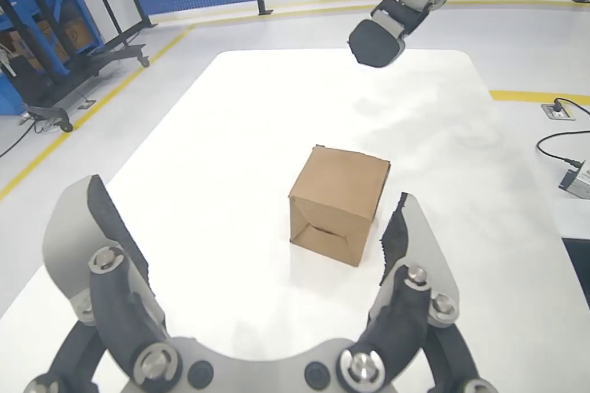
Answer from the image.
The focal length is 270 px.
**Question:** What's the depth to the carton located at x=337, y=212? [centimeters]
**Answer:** The carton located at x=337, y=212 sits about 24.5 centimeters away.

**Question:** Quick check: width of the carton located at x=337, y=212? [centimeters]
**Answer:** Something like 7.7 centimeters.

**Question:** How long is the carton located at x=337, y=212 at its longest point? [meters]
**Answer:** It's about 0.113 meters long.

